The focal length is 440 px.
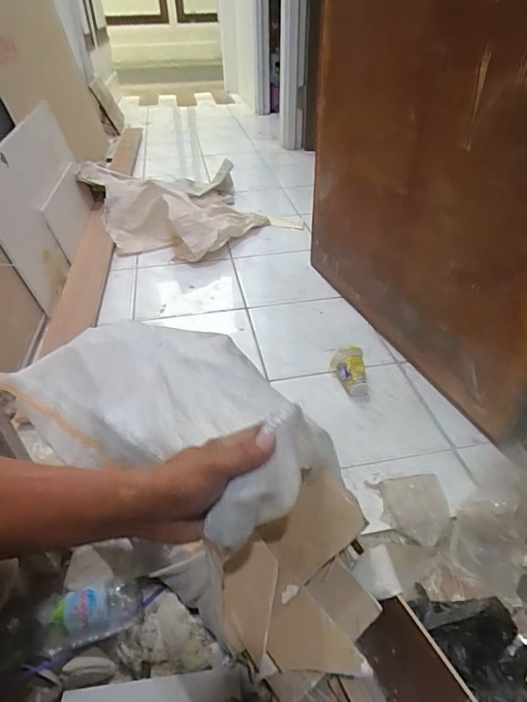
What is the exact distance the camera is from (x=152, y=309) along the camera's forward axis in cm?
123.5

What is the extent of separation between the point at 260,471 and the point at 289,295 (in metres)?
0.896

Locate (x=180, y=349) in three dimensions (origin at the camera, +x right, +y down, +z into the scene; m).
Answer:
(-0.130, -0.002, 0.691)

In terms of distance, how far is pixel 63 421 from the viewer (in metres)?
0.710

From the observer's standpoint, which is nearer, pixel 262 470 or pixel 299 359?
pixel 262 470

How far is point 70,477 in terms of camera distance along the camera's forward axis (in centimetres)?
36.6

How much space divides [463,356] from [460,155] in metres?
0.357

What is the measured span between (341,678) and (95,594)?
327 mm

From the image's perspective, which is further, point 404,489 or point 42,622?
point 404,489

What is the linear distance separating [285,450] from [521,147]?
0.578 metres

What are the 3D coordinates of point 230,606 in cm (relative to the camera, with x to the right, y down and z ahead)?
(-3.5, 26.9, 46.3)

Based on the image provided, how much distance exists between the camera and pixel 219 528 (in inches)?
14.63

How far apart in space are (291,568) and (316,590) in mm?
62

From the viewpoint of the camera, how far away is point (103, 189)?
5.123ft

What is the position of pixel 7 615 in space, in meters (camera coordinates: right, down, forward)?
(-0.334, 0.345, 0.575)

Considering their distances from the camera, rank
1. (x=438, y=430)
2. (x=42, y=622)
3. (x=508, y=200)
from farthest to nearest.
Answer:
(x=438, y=430) → (x=508, y=200) → (x=42, y=622)

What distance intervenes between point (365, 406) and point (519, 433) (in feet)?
0.904

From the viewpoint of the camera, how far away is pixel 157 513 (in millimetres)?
359

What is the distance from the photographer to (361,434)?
33.27 inches

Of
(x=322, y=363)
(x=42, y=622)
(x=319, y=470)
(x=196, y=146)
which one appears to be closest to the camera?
(x=319, y=470)

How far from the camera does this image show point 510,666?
18.89 inches

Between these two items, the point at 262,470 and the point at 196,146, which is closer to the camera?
the point at 262,470

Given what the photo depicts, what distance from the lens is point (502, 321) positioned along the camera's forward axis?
28.90 inches
